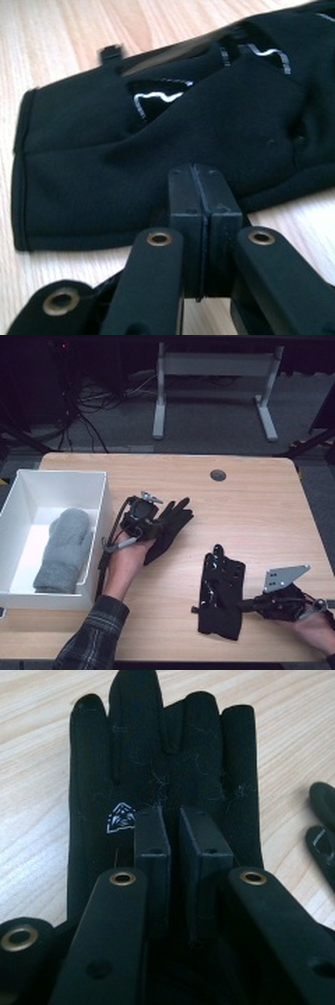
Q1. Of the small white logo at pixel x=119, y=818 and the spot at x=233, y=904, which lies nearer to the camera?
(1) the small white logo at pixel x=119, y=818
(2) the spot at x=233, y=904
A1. 2

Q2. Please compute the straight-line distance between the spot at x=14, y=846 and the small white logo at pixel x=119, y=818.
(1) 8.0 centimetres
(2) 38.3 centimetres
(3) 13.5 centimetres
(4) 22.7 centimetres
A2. 1

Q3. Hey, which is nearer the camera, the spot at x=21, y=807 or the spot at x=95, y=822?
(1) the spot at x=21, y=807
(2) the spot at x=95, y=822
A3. 2

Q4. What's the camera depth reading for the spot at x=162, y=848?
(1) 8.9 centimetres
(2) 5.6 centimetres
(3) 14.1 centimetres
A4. 1

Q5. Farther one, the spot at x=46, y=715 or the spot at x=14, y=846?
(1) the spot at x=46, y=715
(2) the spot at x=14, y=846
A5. 1

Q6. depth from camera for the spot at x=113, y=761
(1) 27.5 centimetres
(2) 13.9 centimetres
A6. 2

